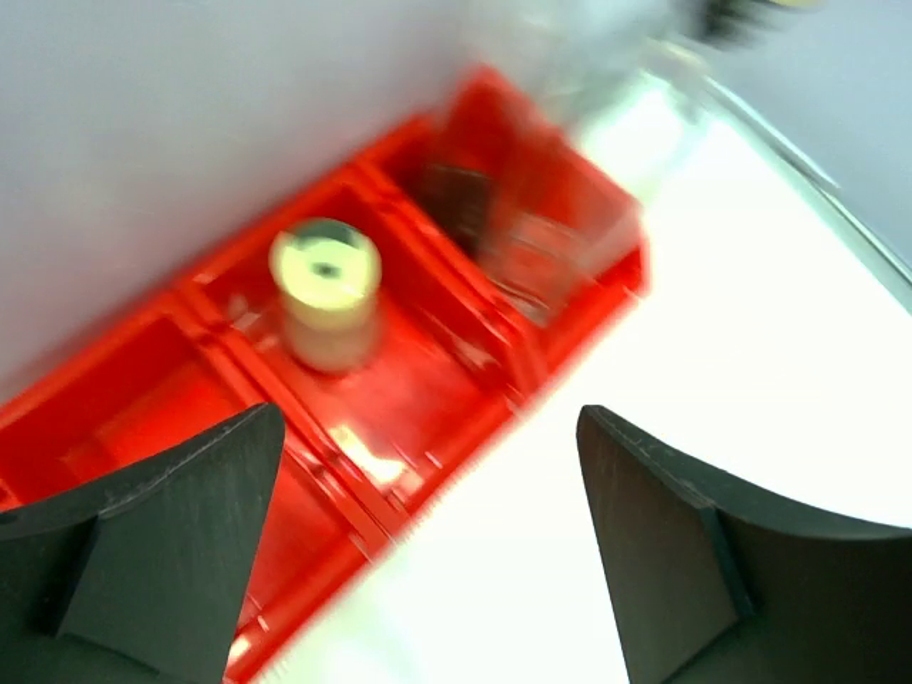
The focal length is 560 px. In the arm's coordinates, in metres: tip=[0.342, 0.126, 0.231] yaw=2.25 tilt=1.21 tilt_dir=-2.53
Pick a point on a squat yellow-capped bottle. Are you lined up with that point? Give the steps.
Squat yellow-capped bottle: at (327, 292)
Going straight down, the gripper lands at: (378, 481)
Offset right in the picture: about -0.035 m
Offset up in the picture: about 0.079 m
Picture right, in the arm's axes = (cos(yaw), sin(yaw)) = (cos(2.25), sin(2.25)) = (-0.628, 0.778)
Picture up, in the arm's axes = (-sin(yaw), cos(yaw)) = (-0.778, -0.628)
Move = offset right * picture right + offset up * picture up = -0.035 * (-0.628, 0.778) + 0.079 * (-0.778, -0.628) = (-0.039, -0.077) m
Goal = tip + move = (0.342, 0.126) + (-0.039, -0.077) = (0.303, 0.049) m
Length of the move = sqrt((-0.039)^2 + (-0.077)^2) = 0.086 m
Lined up (within 0.02 m)? 0.086 >= 0.02, so no
